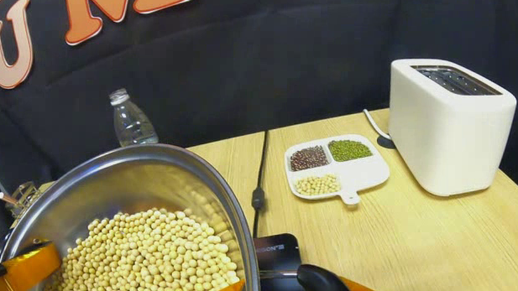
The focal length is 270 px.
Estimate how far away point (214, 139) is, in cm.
70.5
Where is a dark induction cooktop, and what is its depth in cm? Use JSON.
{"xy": [278, 251], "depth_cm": 26.5}
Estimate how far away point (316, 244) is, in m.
0.323
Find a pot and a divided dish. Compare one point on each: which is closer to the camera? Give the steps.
Pot: pixel (128, 192), depth: about 21.4 cm
Divided dish: pixel (333, 166), depth: about 43.4 cm
Comparison: 21.4 < 43.4
Closer: pot
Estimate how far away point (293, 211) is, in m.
0.384
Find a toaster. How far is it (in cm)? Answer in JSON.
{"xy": [451, 125], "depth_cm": 27.1}
